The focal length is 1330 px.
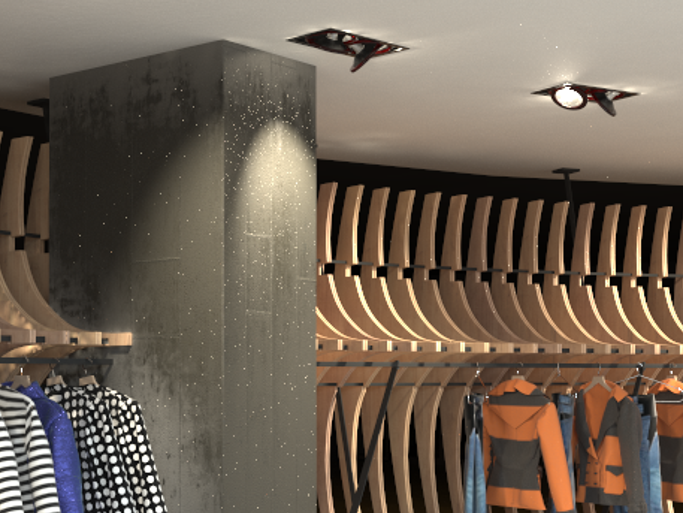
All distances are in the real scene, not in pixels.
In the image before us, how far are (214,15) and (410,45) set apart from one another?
3.10 ft

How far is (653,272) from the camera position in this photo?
30.4 ft

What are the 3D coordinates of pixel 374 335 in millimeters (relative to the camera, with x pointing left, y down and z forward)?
(-192, 469, 7820)

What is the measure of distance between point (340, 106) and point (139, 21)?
6.23 feet

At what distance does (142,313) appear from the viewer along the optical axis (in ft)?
19.1

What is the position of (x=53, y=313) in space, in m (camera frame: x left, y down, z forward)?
(1.35, 0.27, 6.14)

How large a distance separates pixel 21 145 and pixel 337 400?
249 cm

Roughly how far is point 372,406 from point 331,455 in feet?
44.3

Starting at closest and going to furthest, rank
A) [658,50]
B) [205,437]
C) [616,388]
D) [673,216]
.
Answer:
[205,437] < [658,50] < [616,388] < [673,216]

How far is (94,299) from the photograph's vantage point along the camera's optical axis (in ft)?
19.7

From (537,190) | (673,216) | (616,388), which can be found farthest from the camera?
(673,216)

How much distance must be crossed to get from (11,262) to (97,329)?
67 cm

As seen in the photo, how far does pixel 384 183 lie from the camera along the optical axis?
10.7 metres

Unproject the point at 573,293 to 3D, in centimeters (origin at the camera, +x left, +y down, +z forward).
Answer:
(-156, 26, 905)

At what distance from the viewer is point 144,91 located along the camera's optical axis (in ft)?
19.4

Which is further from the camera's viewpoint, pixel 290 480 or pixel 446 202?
pixel 446 202

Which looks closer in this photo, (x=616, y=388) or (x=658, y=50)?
(x=658, y=50)

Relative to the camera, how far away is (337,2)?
5110 millimetres

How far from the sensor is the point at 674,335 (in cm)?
898

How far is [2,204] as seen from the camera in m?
6.41

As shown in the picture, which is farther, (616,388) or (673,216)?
(673,216)

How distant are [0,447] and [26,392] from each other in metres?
0.48

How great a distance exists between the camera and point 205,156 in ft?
18.5
